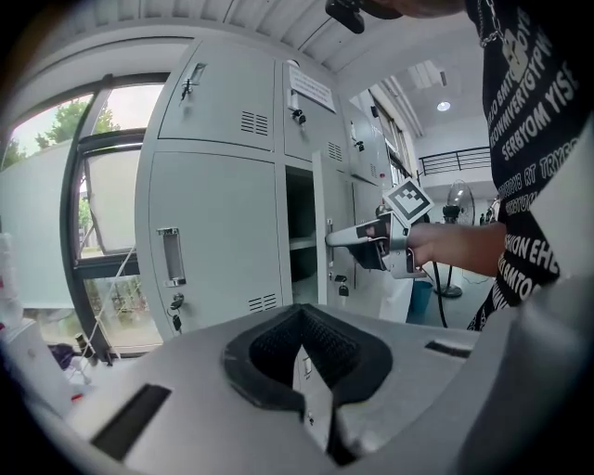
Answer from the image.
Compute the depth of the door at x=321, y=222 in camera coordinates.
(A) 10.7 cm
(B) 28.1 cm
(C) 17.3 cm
B
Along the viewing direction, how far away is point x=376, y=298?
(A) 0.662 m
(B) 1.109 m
A
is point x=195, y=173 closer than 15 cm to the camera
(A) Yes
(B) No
B
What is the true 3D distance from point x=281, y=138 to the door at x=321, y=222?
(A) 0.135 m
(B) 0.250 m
B
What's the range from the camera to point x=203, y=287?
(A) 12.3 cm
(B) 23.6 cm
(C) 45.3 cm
B
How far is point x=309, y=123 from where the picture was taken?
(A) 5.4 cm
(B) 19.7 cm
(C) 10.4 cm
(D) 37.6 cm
D
